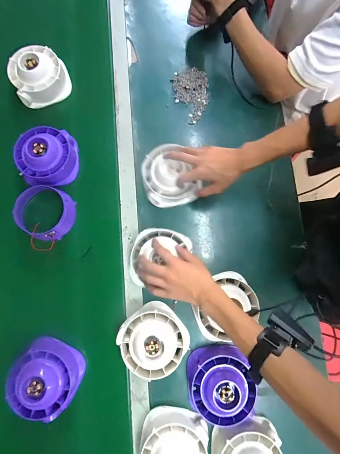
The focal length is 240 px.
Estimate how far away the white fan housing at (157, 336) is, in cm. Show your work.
Opposite edges: (125, 365), (181, 320)
Actual span ≈ 15.0 cm
Apparent span = √((181 − 125)² + (365 − 320)²) = 72 px
Distance = focal length × actual span / apparent span = 240 × 15.0 / 72 = 50.0 cm
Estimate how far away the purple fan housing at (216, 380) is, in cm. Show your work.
Opposite edges: (221, 344), (221, 426)
Actual span ≈ 16.9 cm
Apparent span = 426 − 344 = 82 px
Distance = focal length × actual span / apparent span = 240 × 16.9 / 82 = 49.5 cm
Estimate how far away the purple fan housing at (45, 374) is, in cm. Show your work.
Opposite edges: (63, 341), (24, 419)
Actual span ≈ 18.1 cm
Apparent span = √((63 − 24)² + (419 − 341)²) = 87 px
Distance = focal length × actual span / apparent span = 240 × 18.1 / 87 = 49.9 cm
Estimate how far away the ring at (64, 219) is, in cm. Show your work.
Opposite edges: (12, 213), (76, 213)
Actual span ≈ 14.7 cm
Apparent span = 76 − 12 = 64 px
Distance = focal length × actual span / apparent span = 240 × 14.7 / 64 = 55.1 cm
